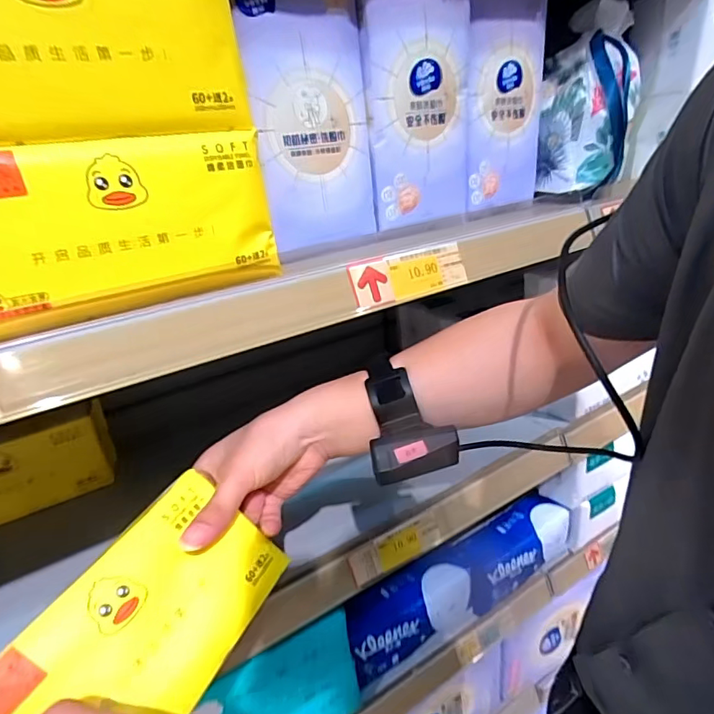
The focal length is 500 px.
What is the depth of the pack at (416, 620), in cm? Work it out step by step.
Endpoints: (352, 658), (468, 569)
Real span ≈ 20.5 cm
Span in pixels = √((468 - 352)² + (658 - 569)²) = 146 px
Distance = focal length · real span / span in pixels = 500 · 20.5 / 146 = 70.2 cm
